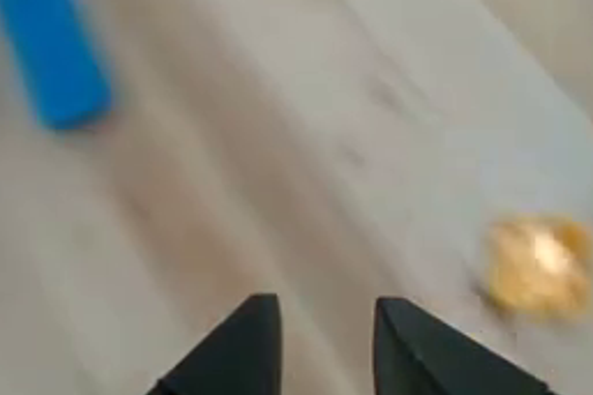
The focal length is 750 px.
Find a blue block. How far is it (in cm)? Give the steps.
Position in the image: (65, 82)
Endpoints: (14, 43), (79, 19)
Apparent span = sqrt((79 - 14)^2 + (43 - 19)^2) = 69 px
Physical span: about 3.2 cm
Depth = focal length * physical span / apparent span = 750 * 3.2 / 69 = 34.8 cm
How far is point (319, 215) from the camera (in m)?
0.301
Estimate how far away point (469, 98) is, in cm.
30.0
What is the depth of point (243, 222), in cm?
30.7
